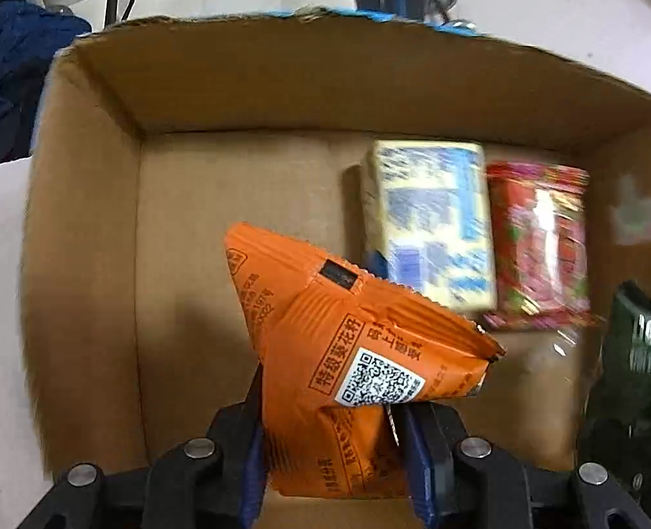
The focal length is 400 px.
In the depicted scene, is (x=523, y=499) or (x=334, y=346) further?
(x=334, y=346)

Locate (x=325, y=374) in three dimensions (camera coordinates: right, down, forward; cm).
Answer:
(0.0, 2.2, 7.9)

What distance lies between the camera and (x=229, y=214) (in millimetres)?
228

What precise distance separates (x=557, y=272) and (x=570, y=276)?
0.037ft

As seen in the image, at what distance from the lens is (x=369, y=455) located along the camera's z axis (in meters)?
0.084

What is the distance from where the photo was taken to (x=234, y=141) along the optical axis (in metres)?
0.231

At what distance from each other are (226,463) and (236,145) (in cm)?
19.8

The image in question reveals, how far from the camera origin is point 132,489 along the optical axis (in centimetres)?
6.1

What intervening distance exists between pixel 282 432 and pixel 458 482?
3.9cm

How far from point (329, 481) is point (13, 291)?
0.264 metres

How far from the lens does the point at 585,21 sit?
1.468 m

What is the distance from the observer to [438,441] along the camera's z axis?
0.073 m

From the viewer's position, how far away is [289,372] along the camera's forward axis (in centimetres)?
8.1

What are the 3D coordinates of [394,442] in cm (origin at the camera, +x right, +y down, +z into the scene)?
(1.6, 4.2, 8.7)

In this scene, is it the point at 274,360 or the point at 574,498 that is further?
the point at 274,360

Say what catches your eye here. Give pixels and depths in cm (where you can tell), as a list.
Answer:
- red packet (542,242)
- open cardboard box (84,229)
- yellow-and-blue pack (429,223)
- orange snack packet (351,359): 7.9 cm

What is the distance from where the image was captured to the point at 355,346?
79 mm

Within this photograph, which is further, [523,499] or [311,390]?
[311,390]
